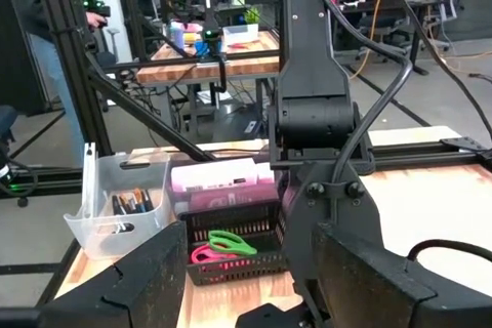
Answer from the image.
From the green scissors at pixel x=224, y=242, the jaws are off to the right as seen in the photo.
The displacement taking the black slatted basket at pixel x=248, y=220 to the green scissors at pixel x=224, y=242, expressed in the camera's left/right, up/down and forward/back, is 4 cm to the left, 3 cm down and 3 cm back.
